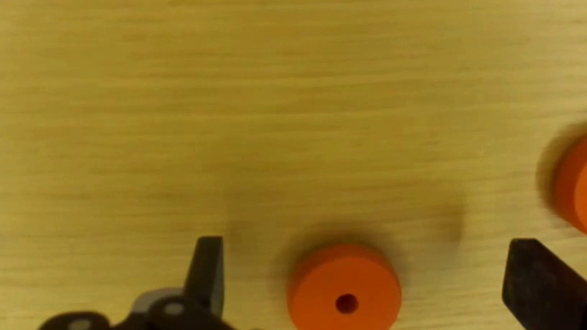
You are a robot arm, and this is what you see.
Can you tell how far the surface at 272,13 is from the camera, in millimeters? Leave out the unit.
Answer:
151
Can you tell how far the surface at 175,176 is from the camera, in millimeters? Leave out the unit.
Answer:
161
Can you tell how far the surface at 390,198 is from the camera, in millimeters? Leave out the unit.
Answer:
171
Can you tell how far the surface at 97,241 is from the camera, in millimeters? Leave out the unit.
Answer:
164
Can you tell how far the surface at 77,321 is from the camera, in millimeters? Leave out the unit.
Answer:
103
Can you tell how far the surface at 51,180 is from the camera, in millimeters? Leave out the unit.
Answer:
157
